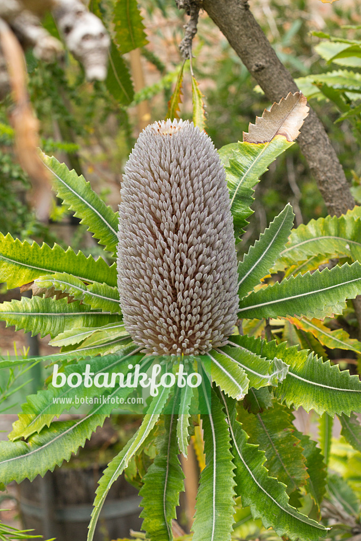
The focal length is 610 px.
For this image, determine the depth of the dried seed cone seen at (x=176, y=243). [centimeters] 35.1 centimetres
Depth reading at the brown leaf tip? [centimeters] 39.4 centimetres
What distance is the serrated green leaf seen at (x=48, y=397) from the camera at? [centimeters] 36.2 centimetres
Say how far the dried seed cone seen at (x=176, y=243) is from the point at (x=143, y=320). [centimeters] 5.1 centimetres
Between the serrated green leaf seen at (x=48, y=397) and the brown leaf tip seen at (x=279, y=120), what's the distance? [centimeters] 22.4 centimetres
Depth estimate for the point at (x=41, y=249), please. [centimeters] 37.2 centimetres
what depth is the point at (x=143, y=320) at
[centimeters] 36.4 centimetres
